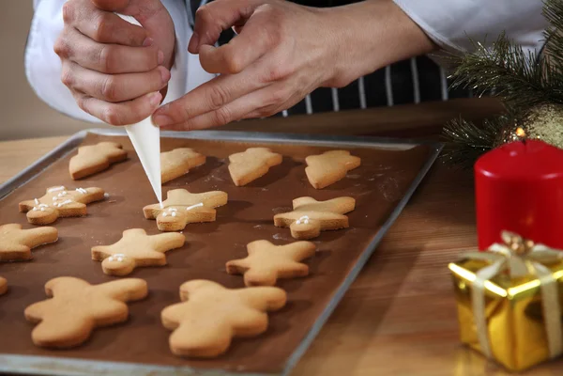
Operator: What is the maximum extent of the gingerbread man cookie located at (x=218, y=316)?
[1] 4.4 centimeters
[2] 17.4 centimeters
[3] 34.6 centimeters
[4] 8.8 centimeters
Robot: 4
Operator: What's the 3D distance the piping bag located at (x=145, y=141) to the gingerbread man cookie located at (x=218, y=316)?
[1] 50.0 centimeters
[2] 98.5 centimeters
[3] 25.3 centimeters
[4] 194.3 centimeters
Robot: 3
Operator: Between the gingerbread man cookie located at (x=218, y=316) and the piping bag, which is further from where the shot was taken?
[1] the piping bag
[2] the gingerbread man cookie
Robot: 1
